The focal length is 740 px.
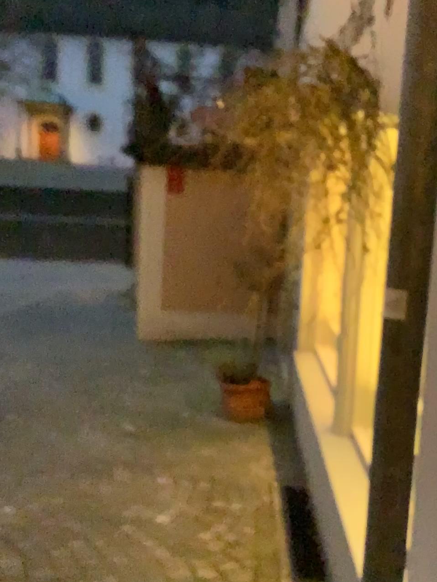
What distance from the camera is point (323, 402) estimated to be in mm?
3217

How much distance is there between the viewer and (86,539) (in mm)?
3301

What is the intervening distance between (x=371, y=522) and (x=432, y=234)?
55cm

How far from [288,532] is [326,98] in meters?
2.02

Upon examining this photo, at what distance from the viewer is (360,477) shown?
2.65 meters

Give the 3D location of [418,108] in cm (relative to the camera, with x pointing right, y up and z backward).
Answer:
(33, 30, -120)

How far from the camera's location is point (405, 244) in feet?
3.98

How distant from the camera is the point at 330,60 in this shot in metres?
2.16

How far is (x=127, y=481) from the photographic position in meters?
4.04

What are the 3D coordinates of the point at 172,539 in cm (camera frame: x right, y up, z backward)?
(-20, -108, -326)

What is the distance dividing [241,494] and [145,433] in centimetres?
129

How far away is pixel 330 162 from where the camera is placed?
77.3 inches

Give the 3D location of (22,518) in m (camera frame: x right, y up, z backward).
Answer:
(-0.93, -1.08, -3.57)

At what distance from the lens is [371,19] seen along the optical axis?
9.17 ft

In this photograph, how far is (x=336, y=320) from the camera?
297 cm
